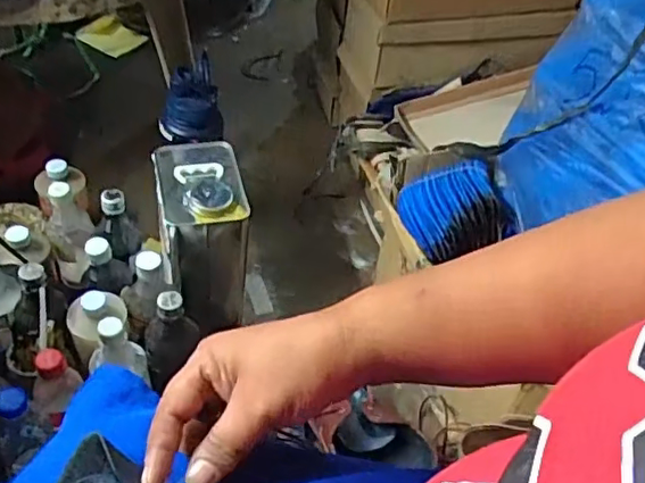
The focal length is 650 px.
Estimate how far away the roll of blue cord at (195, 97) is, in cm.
89.6
